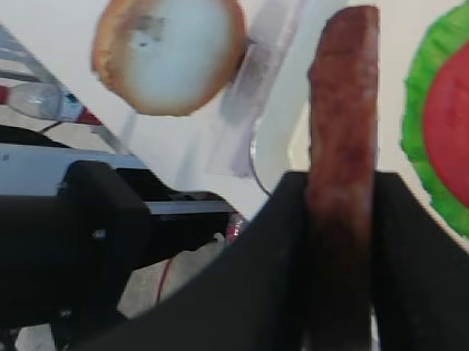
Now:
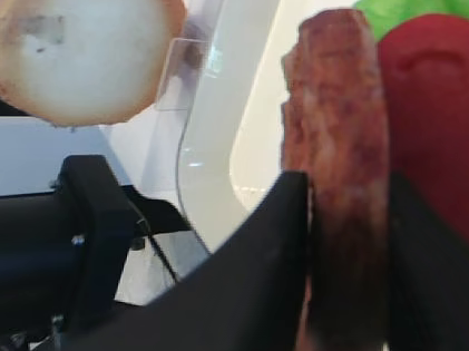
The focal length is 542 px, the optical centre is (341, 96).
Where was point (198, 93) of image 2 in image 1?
[271, 88]
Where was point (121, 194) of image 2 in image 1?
[134, 194]
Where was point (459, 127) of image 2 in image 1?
out of view
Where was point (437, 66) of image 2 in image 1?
out of view
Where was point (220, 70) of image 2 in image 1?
[290, 71]
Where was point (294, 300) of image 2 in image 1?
on the gripper
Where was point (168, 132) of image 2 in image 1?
[208, 130]
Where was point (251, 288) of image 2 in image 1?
on the gripper
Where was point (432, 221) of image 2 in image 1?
on the gripper
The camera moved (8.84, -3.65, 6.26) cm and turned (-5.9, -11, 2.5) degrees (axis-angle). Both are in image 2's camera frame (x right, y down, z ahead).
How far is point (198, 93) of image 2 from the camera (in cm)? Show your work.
Same point in image 1: (271, 88)
Lens distortion: small
With the camera's turn undone = (271, 88) rotated by (5.9, 11, -2.5) degrees = (374, 33)
Disparity in x = 374 − 198 = 176 px
Pixels from centre = 374 − 341 = 33 px
Depth = (focal length × move right − pixels from centre × move ahead) ÷ disparity = (542 × 8.84 − 33 × 6.26) ÷ 176 = (4791.28 − 206.58) ÷ 176 = 4584.7 ÷ 176 = 26.0 cm
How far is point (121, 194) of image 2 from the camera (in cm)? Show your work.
Same point in image 1: (134, 194)
Lens distortion: small
With the camera's turn undone = (134, 194) rotated by (5.9, 11, -2.5) degrees = (251, 140)
Disparity in x = 251 − 121 = 130 px
Pixels from centre = 251 − 341 = -90 px
Depth = (focal length × move right − pixels from centre × move ahead) ÷ disparity = (542 × 8.84 − (-90) × 6.26) ÷ 130 = (4791.28 − (-563.4)) ÷ 130 = 5354.68 ÷ 130 = 41.2 cm
